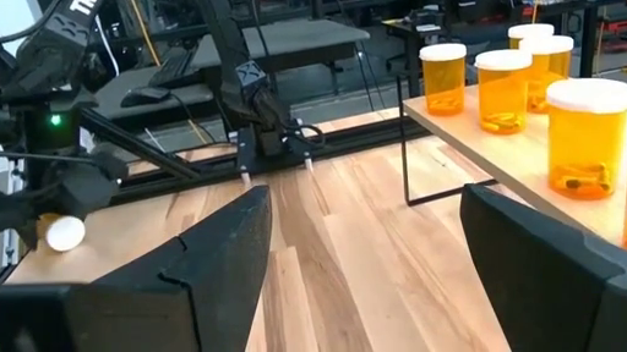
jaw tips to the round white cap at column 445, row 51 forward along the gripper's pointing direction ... 30.6 centimetres
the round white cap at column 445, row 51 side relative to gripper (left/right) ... Right
